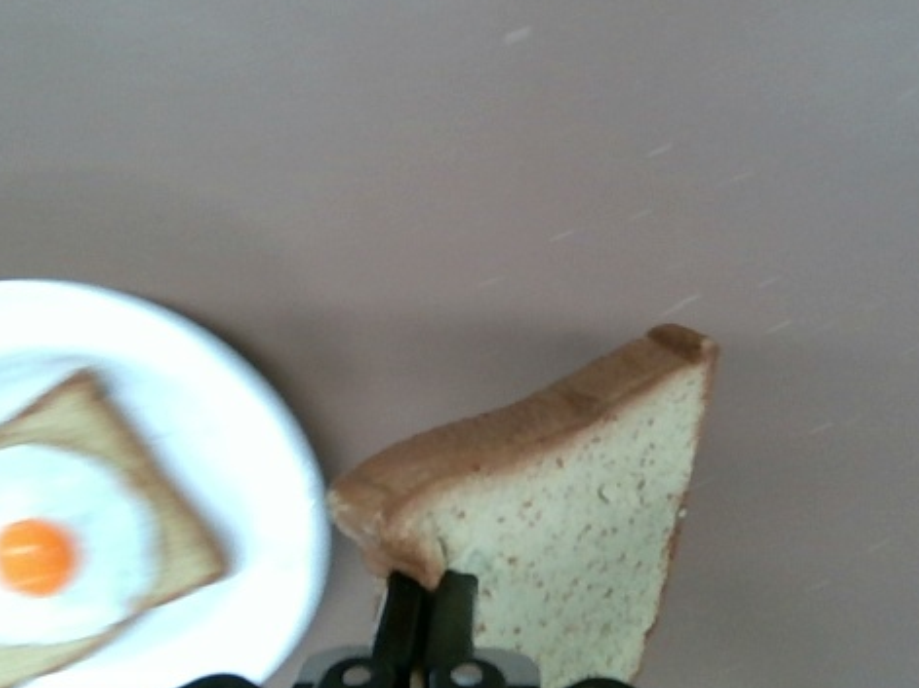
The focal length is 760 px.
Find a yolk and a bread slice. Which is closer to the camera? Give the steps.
Yolk: pixel (36, 552), depth: about 30.7 cm
Bread slice: pixel (551, 497), depth: about 17.2 cm
Depths: 17.2 < 30.7
Closer to the camera: bread slice
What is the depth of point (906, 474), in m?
0.40
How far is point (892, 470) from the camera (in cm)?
40.1
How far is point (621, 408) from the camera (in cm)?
18.6
